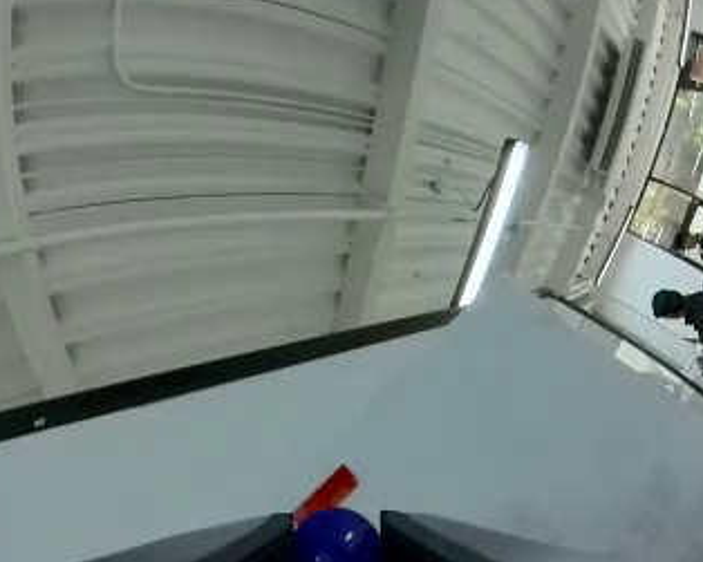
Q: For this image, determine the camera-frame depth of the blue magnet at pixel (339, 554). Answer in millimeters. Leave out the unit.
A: 77
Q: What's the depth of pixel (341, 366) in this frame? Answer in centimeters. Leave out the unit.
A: 19.9
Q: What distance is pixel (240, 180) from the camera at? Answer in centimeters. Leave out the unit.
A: 134.0
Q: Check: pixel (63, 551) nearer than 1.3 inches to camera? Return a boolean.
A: false
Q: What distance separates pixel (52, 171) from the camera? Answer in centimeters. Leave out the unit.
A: 89.1
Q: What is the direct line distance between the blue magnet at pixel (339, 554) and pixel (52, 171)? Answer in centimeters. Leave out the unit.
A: 135.2
